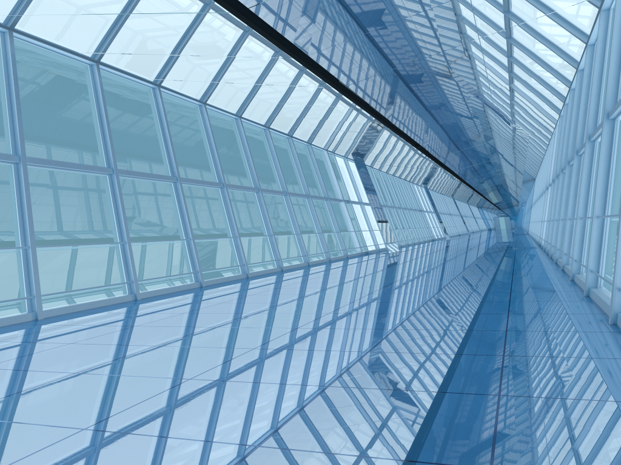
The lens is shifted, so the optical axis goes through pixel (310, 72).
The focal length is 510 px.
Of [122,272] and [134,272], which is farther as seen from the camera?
[122,272]

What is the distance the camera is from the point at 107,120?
9969mm

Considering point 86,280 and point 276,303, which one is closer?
point 276,303

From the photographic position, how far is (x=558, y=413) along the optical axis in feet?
8.33

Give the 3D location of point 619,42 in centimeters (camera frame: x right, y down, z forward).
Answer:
(423, -41, 703)

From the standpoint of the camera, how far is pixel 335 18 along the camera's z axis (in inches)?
276

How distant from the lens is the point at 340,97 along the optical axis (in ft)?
34.9

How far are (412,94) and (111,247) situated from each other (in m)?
39.0

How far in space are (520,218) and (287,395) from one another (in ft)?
62.7

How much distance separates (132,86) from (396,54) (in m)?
43.2

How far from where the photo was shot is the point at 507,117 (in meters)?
16.2

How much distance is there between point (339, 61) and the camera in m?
8.51

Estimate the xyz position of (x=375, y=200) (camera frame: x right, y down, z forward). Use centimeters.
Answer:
(296, 579, 2331)

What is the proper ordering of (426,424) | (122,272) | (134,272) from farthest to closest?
1. (122,272)
2. (134,272)
3. (426,424)

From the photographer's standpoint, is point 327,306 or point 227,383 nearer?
point 227,383

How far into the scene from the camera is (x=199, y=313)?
6636 mm

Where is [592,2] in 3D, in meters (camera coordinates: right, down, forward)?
(4.79, -1.20, 8.71)

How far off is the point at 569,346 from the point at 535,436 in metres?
1.94

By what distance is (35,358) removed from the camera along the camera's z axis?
4450 millimetres

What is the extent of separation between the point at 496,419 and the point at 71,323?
18.7 ft

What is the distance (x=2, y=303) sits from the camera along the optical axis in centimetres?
4480

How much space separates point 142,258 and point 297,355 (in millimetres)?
40907

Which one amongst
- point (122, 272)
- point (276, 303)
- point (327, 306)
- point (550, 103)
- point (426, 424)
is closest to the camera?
point (426, 424)
